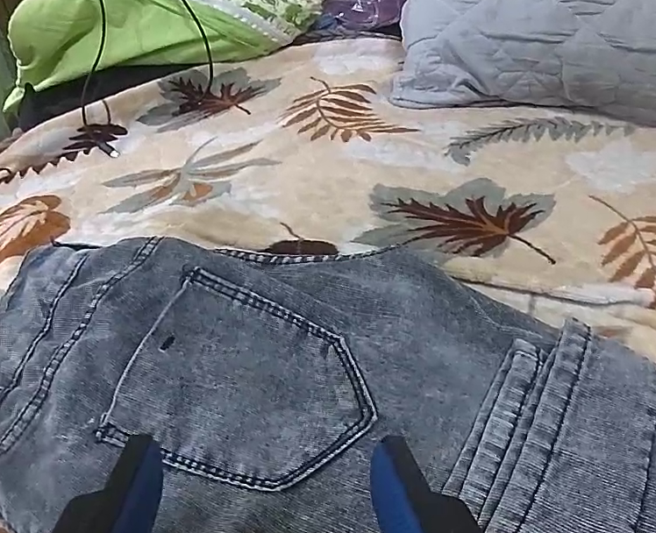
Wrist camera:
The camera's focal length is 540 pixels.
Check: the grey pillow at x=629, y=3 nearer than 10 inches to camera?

No.

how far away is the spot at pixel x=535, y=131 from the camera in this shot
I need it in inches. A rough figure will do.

Around 20 inches.

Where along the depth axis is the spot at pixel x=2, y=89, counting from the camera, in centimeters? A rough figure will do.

97 centimeters, roughly.

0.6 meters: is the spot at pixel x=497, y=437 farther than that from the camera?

No.

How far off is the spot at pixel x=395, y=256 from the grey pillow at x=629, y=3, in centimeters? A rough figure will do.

Just about 41 centimeters.

